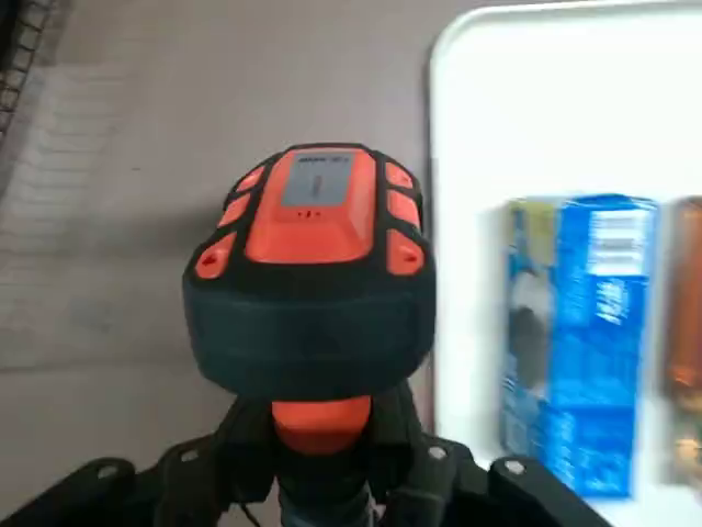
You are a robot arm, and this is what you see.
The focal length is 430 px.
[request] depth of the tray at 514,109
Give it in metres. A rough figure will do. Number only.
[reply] 0.26
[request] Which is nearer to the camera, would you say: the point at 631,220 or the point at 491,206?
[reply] point at 631,220
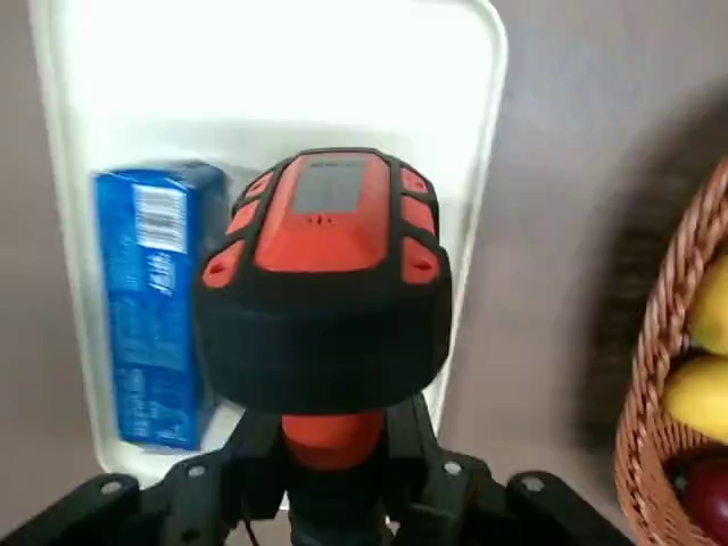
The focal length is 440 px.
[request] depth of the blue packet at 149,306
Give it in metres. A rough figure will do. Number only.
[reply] 0.25
